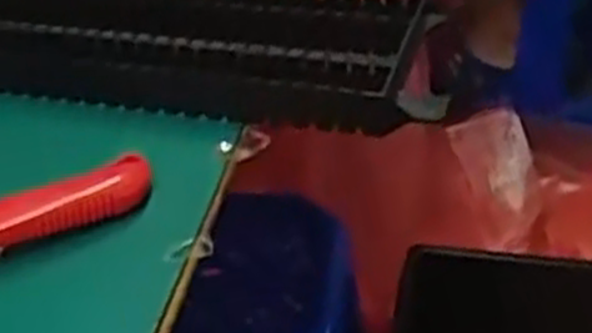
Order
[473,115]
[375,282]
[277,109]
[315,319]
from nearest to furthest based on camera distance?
[277,109] < [315,319] < [375,282] < [473,115]

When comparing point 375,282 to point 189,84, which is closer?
point 189,84

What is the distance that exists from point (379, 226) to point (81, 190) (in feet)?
3.205

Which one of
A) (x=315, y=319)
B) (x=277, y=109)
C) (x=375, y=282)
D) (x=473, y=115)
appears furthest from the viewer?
(x=473, y=115)

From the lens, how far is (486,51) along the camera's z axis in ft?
5.308

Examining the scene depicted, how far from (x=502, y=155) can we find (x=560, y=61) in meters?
0.187

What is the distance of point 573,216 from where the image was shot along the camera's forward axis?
64.35 inches

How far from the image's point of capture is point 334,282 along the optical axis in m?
1.004

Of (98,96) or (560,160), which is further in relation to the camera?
(560,160)

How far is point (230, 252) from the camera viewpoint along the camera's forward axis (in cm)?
98.0

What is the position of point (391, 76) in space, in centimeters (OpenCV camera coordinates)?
(5.9, -5.6, 61.4)

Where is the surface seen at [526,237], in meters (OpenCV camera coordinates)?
(0.366, 0.114, 1.586)

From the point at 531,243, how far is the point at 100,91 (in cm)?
108.5

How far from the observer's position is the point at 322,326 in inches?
38.50

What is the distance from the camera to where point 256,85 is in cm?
61.7

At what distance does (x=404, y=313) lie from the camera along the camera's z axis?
1228 mm

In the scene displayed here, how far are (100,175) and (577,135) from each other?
132.2cm

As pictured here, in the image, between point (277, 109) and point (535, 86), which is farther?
point (535, 86)

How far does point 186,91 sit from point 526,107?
1181 millimetres

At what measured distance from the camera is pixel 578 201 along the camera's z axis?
1658 mm

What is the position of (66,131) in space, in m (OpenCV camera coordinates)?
(-0.159, -0.024, 0.665)

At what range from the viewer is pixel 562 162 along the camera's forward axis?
169.3 cm

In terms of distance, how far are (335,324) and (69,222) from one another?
488 mm
